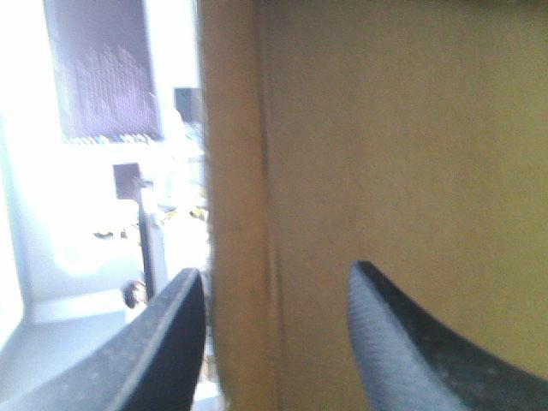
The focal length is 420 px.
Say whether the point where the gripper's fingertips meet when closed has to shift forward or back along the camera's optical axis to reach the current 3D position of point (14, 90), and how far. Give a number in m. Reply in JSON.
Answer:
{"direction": "forward", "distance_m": 2.332}

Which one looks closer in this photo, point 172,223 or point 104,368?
point 104,368

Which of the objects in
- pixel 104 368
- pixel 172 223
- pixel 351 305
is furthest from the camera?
pixel 172 223

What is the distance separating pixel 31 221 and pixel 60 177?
0.317m

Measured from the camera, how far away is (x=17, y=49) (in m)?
2.408

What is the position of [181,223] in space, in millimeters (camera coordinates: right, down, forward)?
(-451, 200, 2133)

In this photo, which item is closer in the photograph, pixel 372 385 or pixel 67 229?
pixel 372 385

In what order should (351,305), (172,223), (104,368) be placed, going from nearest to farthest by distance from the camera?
(104,368) < (351,305) < (172,223)

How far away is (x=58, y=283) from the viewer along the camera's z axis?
276.1cm

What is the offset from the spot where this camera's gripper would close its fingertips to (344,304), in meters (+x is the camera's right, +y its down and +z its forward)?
(0.029, 0.019, 0.058)

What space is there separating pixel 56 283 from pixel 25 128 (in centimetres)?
100.0

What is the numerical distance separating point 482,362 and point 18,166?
2.924 m

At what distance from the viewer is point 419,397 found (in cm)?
6.8

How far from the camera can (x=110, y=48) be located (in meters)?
2.581

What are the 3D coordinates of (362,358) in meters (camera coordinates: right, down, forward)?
(0.023, 0.043, 0.104)

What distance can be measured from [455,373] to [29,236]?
118.47 inches

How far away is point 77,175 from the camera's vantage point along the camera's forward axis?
106.03 inches

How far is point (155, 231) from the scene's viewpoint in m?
2.054

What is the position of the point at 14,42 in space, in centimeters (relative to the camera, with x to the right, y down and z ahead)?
(-143.4, -79.5, 239.2)

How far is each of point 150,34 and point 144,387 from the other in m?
2.813

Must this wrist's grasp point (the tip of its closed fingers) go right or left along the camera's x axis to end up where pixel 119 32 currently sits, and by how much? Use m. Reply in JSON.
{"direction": "left", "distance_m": 0.906}

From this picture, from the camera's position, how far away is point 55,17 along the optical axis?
7.958ft

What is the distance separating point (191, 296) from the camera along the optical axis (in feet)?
0.337

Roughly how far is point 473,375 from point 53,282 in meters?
3.098

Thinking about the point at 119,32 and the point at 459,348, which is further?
the point at 119,32

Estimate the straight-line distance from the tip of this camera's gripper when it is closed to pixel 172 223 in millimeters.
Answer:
2058

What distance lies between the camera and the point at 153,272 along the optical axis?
2.010 meters
